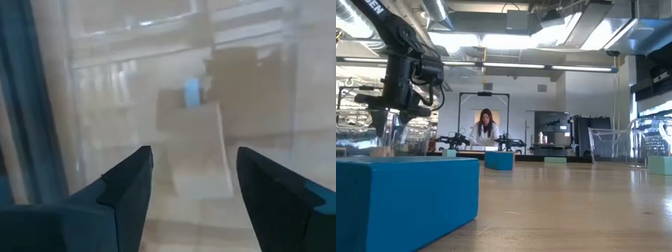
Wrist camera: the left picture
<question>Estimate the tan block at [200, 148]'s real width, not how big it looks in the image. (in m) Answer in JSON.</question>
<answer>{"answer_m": 0.038}</answer>
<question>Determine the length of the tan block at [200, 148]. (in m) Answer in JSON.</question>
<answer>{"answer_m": 0.062}</answer>
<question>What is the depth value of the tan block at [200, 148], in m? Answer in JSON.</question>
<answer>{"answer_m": 0.160}</answer>
